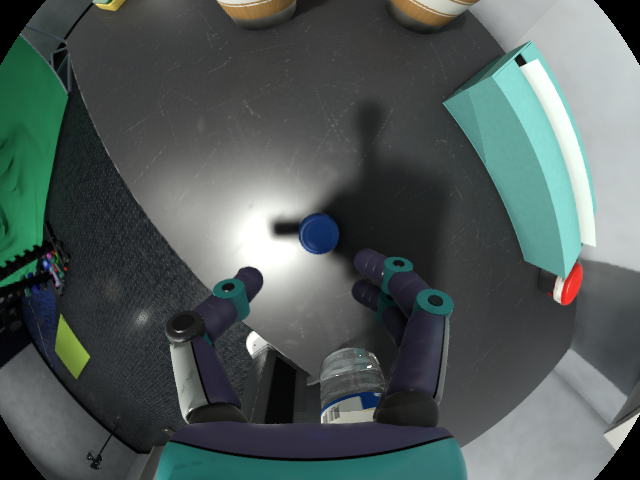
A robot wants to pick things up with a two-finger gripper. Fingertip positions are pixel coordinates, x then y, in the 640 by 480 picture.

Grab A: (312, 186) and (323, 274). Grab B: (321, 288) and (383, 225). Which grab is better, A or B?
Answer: A

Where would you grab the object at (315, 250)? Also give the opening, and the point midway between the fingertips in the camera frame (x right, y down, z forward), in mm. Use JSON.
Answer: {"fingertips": [[285, 237], [351, 227]], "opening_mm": 52, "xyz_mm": [-1, -6, 172]}

